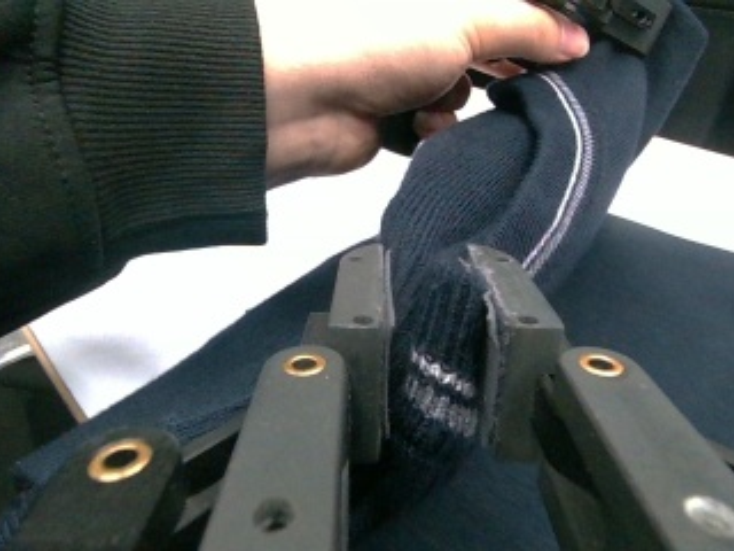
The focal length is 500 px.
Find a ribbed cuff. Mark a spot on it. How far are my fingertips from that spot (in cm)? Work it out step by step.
Where the fingertips would meet: pixel (424, 304), depth: about 11.2 cm
Ribbed cuff: pixel (161, 63), depth: about 13.2 cm
Forward = object depth - fingertip depth = 13.2 - 11.2 = 2.0 cm
Right of the fingertips: about -6.8 cm
Down from the fingertips: about -6.3 cm
Distance = sqrt(forward^2 + right^2 + down^2) = sqrt(2.0^2 + (-6.8)^2 + (-6.3)^2) = 9.5 cm
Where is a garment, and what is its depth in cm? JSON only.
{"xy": [83, 143], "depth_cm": 12.6}
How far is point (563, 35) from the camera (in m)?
0.21
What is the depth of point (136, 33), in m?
0.13
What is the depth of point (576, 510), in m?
0.07
